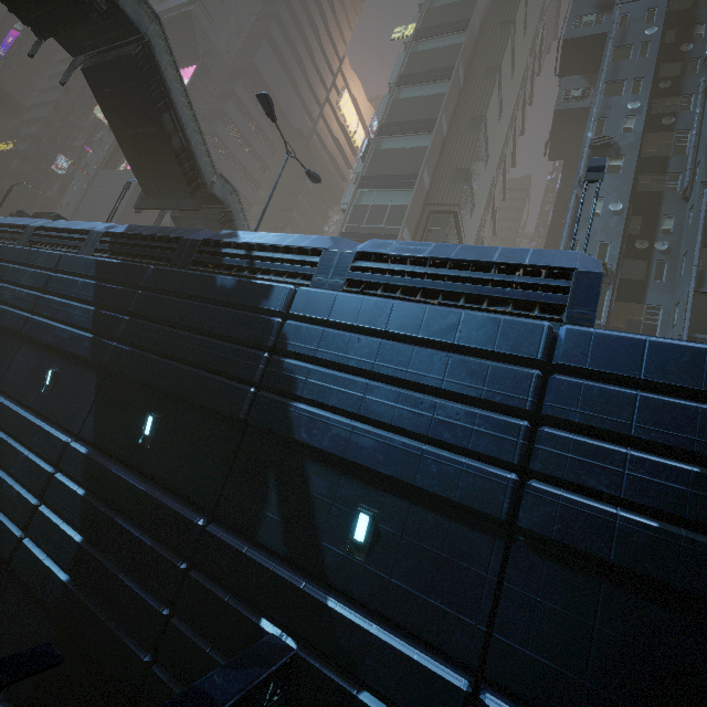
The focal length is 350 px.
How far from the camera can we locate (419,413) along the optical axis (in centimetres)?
687

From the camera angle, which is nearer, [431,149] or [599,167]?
[599,167]

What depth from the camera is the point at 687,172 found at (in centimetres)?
2042

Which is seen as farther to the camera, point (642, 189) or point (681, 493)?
point (642, 189)

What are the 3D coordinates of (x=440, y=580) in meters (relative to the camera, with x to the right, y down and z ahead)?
(1.48, 3.89, 6.05)

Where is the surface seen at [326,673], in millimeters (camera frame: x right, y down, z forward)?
(-466, 5502, 6082)

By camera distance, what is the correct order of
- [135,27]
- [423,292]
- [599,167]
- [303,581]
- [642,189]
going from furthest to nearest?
[642,189] > [135,27] > [599,167] > [423,292] > [303,581]

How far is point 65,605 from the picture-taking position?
8711 mm

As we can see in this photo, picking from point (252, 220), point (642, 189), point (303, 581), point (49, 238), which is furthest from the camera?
point (252, 220)

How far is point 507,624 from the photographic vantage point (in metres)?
5.52

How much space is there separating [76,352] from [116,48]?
537 inches

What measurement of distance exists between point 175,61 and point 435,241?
72.7ft

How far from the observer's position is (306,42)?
48688 mm

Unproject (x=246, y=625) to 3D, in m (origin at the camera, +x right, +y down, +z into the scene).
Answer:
(-2.07, 5.28, 6.86)

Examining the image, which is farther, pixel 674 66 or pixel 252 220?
pixel 252 220

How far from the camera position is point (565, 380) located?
6086 millimetres

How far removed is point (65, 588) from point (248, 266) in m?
9.62

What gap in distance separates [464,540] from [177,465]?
23.2ft

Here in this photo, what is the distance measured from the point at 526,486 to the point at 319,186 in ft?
203

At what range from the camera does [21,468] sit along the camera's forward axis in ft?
36.4

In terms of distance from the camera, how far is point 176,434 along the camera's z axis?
369 inches

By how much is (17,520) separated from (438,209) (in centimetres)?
3283

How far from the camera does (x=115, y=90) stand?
16.2 m
